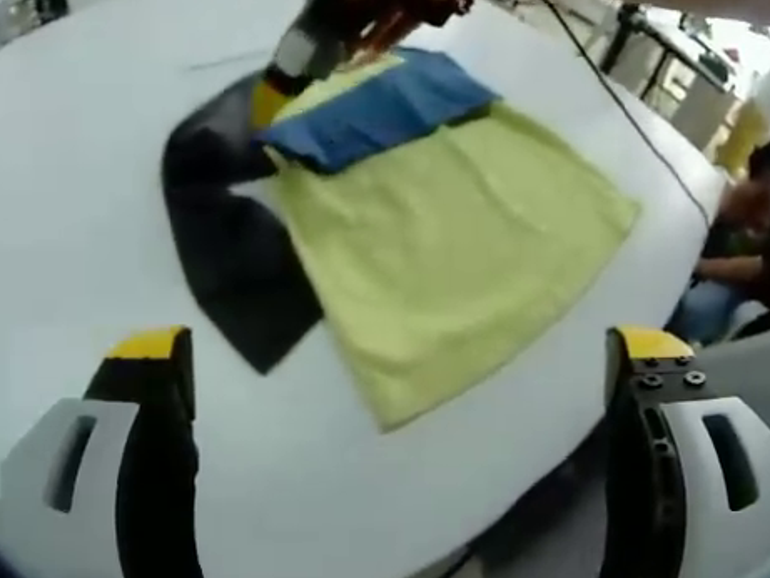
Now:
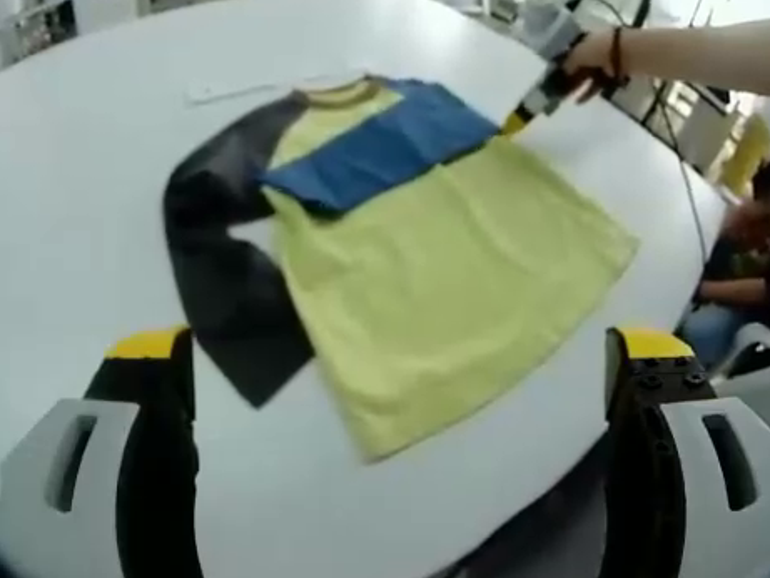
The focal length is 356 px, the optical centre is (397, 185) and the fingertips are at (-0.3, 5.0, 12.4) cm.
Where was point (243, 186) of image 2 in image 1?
[242, 143]
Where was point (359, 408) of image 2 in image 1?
[372, 369]
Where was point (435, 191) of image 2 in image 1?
[439, 151]
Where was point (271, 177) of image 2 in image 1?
[270, 136]
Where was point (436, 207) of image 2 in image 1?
[441, 167]
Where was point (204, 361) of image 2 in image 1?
[205, 328]
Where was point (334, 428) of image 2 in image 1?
[346, 391]
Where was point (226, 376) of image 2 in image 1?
[229, 341]
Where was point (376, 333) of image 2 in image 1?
[386, 290]
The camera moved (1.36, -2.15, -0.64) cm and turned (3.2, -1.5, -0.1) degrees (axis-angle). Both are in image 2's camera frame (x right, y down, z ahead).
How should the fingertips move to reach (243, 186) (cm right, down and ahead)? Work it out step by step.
In image 1: (242, 143)
Lens distortion: too large to triangulate
Estimated depth ≈ 31.9 cm
Right of the camera ≈ -14.8 cm
Down from the camera ≈ 0.1 cm
Offset = (right, down, depth) − fingertips = (-14.8, 0.1, 31.9) − (-0.3, 5.0, 12.4) = (-14.5, -4.9, 19.5) cm
Would closing now pinch that exact spot? no
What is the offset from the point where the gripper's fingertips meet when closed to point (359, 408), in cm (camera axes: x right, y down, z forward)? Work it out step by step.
In image 1: (372, 369)
Lens distortion: too large to triangulate
Estimated depth ≈ 19.9 cm
Right of the camera ≈ -2.5 cm
Down from the camera ≈ 14.6 cm
Offset = (right, down, depth) − fingertips = (-2.5, 14.6, 19.9) − (-0.3, 5.0, 12.4) = (-2.2, 9.6, 7.5) cm
Would closing now pinch that exact spot? no
